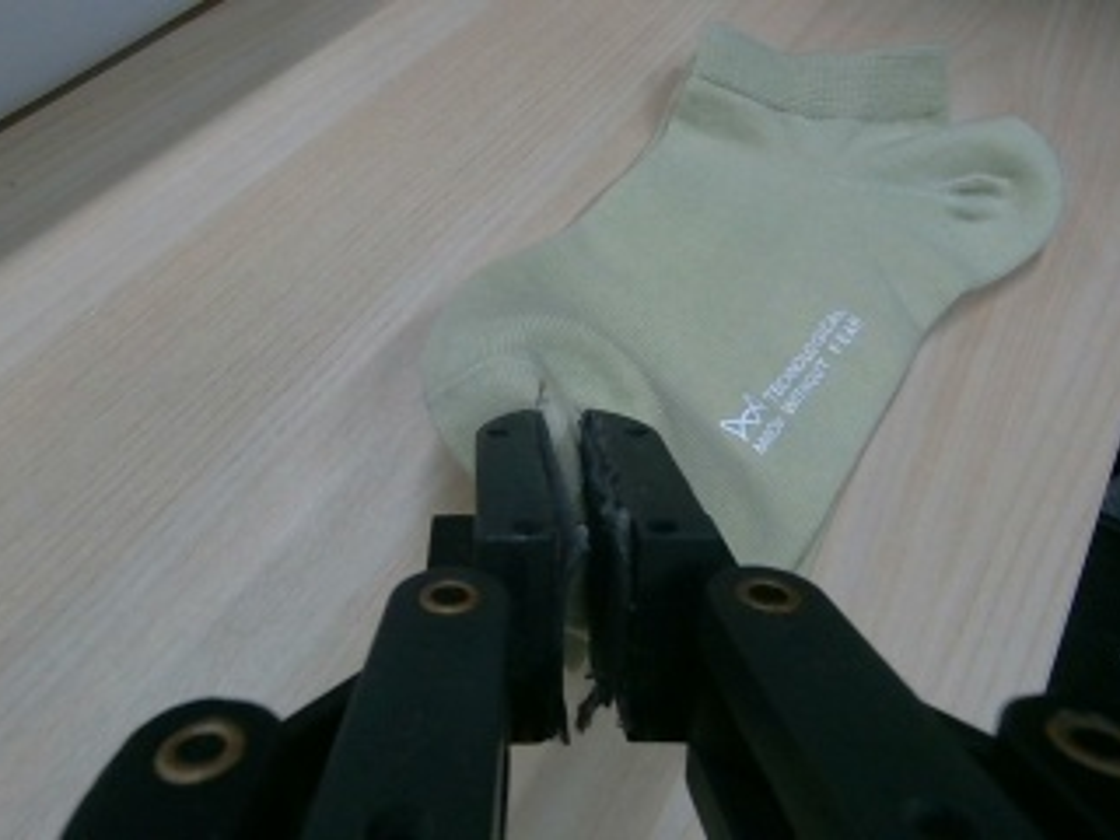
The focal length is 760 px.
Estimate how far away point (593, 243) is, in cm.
17.2
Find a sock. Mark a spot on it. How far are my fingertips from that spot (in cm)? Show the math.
Where the fingertips would meet: at (565, 470), depth ~ 11.4 cm
Sock: at (719, 313), depth ~ 16.6 cm
Ahead = object depth - fingertip depth = 16.6 - 11.4 = 5.2 cm
Right of the fingertips ~ 3.8 cm
Down from the fingertips ~ -3.1 cm
Distance = sqrt(ahead**2 + right**2 + down**2) = sqrt(5.2**2 + 3.8**2 + (-3.1)**2) = 7.1 cm
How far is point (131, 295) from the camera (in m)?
0.158
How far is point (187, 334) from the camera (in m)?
0.155
